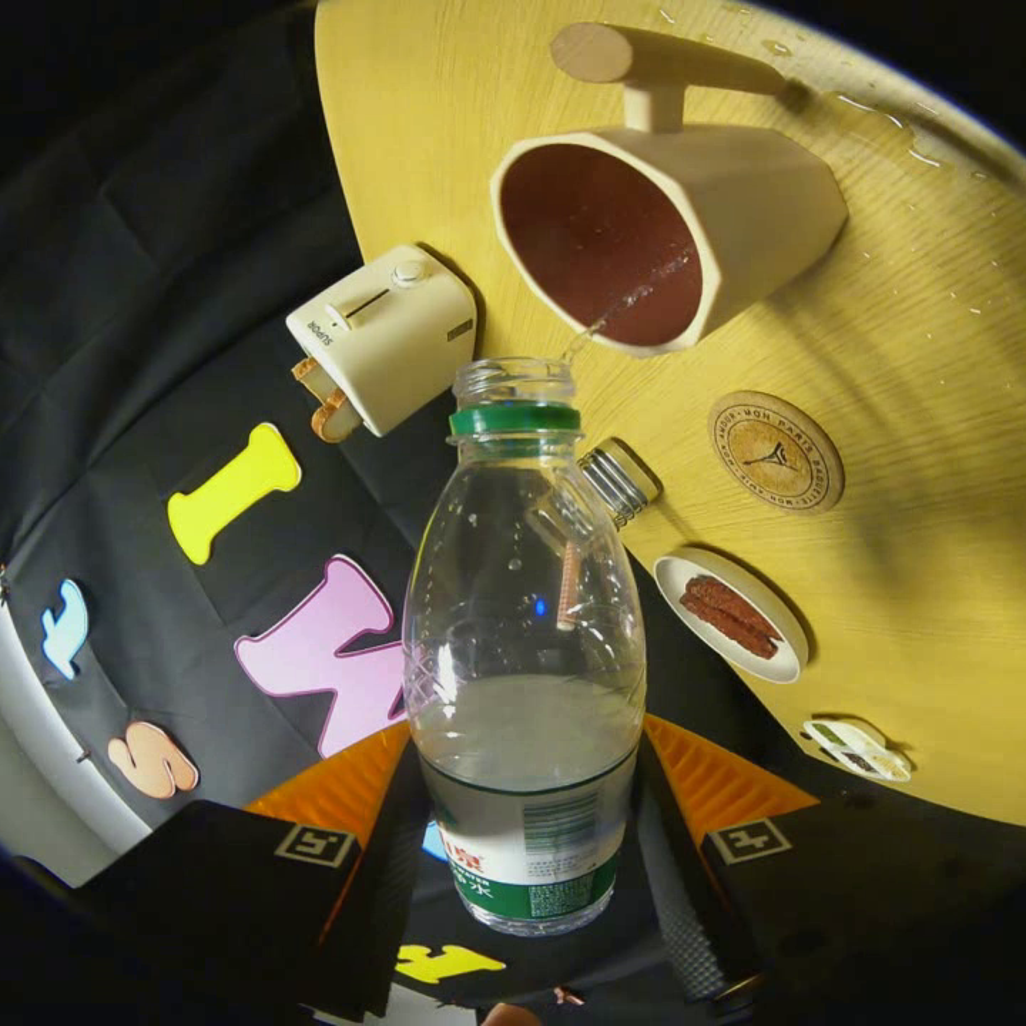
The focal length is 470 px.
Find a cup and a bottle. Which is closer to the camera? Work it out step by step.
Cup: pixel (667, 218), depth ≈ 13.9 cm
Bottle: pixel (520, 603), depth ≈ 9.5 cm
Compare the depths: 9.5 < 13.9
Closer to the camera: bottle
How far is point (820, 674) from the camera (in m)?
0.441
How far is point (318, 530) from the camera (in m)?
0.691
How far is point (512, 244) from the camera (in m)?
0.134
